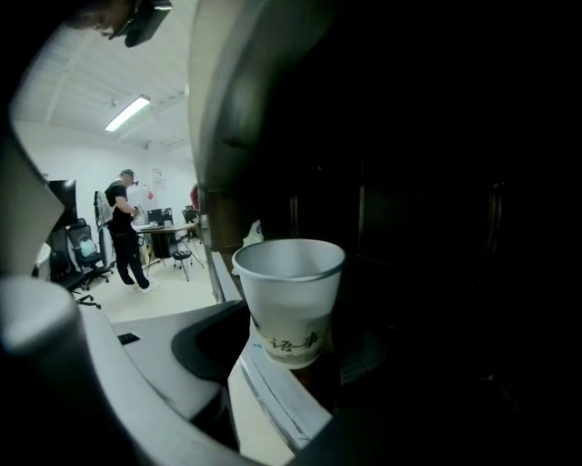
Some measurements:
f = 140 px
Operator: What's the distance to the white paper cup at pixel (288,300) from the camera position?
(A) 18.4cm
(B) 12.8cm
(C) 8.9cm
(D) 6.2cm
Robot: (D) 6.2cm
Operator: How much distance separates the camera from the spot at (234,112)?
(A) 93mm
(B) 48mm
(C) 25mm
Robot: (A) 93mm
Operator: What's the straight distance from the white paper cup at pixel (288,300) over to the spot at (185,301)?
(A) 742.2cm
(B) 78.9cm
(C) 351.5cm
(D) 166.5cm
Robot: (D) 166.5cm
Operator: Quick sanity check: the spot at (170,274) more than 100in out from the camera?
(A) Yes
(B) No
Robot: (B) No
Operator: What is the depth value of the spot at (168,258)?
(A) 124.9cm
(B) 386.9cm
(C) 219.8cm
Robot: (C) 219.8cm
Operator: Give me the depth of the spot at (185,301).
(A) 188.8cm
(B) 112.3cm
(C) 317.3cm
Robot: (B) 112.3cm
